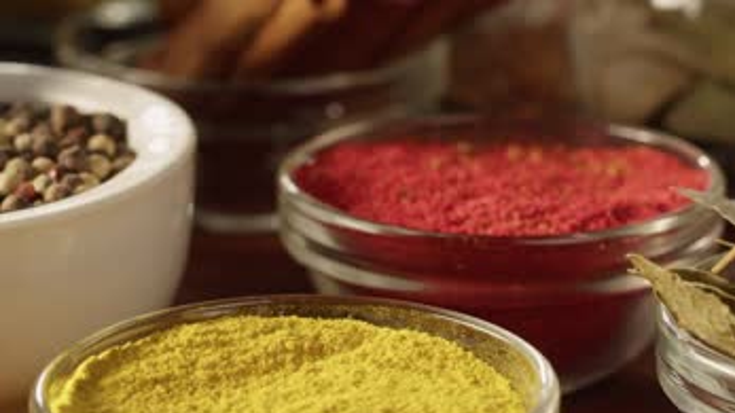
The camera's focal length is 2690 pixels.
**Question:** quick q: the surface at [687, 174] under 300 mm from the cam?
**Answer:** No

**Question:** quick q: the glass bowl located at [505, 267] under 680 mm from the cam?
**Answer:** Yes

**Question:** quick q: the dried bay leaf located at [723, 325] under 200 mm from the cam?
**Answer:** No

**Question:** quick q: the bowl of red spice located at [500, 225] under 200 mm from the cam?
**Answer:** No

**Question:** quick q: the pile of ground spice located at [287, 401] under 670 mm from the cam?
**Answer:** Yes

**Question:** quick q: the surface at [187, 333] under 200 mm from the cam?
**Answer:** No

